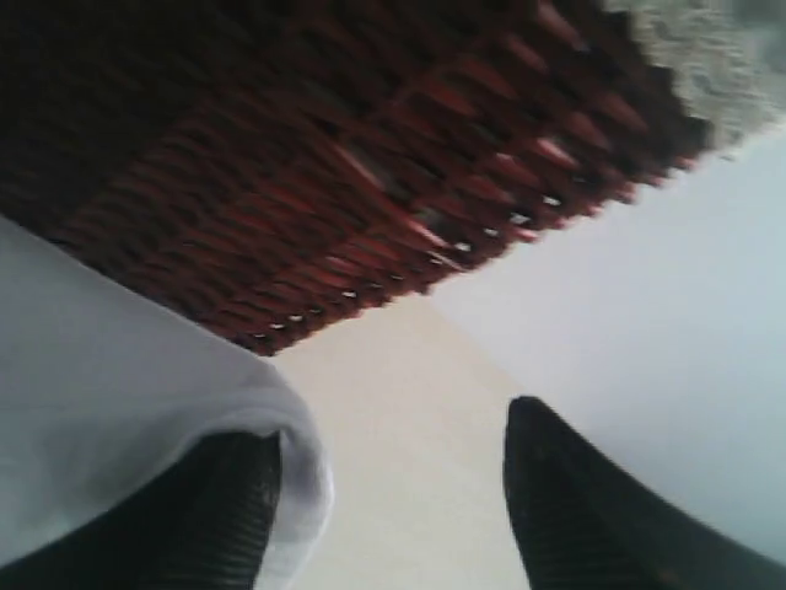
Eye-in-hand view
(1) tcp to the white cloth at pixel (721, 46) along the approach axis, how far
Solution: About 3.9 in.
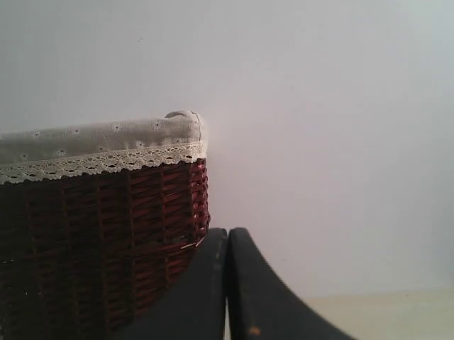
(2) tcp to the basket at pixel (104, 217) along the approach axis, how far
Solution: About 11.1 in.
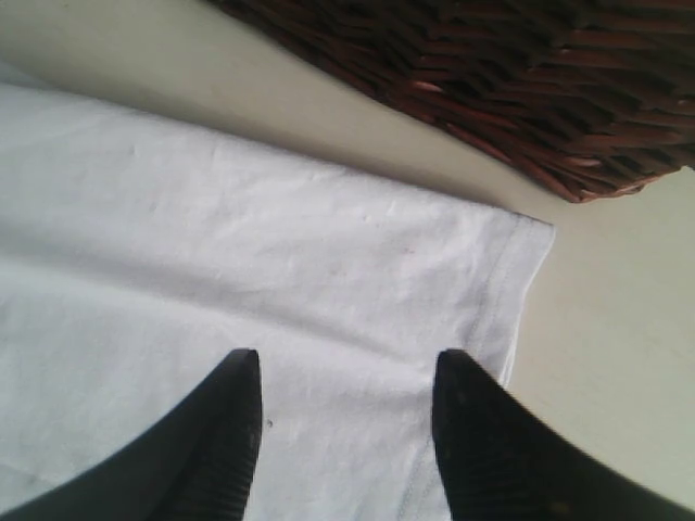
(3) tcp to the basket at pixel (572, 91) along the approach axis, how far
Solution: About 3.9 in.
